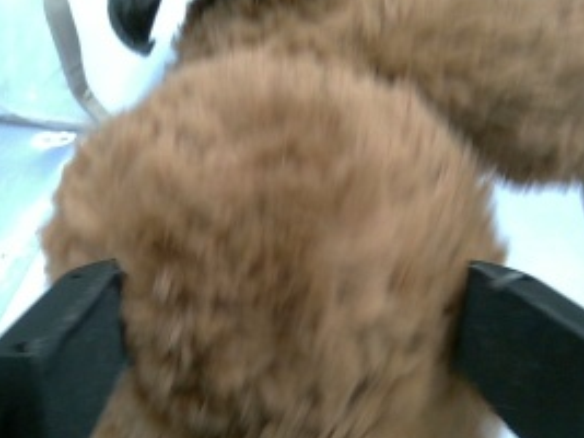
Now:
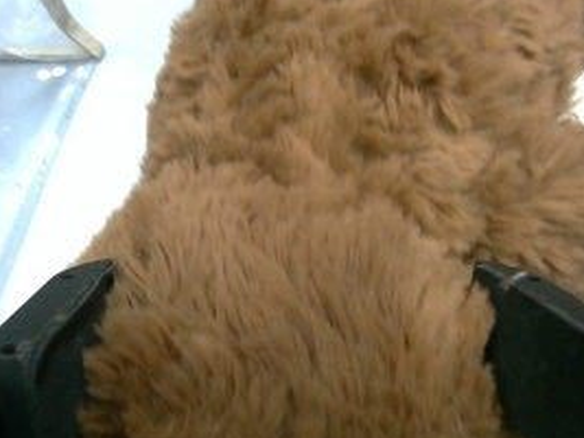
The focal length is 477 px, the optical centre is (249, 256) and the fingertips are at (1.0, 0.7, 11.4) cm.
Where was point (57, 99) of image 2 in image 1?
[59, 168]
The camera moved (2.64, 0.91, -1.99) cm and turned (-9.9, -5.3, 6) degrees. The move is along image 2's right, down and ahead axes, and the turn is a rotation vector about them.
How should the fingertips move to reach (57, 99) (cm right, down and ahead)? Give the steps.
Match in image 1: (59, 168)
Lens distortion: small
With the camera's turn undone = (59, 168) rotated by (9.9, 5.3, -6) degrees = (89, 102)
Shift in x = 89 - 57 = 32 px
Pixels from centre = 89 - 249 = -160 px
Depth = (focal length * move right - pixels from centre * move ahead) / shift = (477 * 2.64 - (-160) * (-1.99)) / 32 = (1259.28 - 318.4) / 32 = 940.88 / 32 = 29.4 cm
Right of the camera = (x - centre x) * depth / focal length = (57 - 249) * 29.4 / 477 = -11.8 cm
Down from the camera = (y - centre y) * depth / focal length = (99 - 256) * 29.4 / 477 = -9.7 cm
Offset = (right, down, depth) - fingertips = (-11.8, -9.7, 29.4) - (1.0, 0.7, 11.4) = (-12.8, -10.4, 18.0) cm
Between the fingers? no
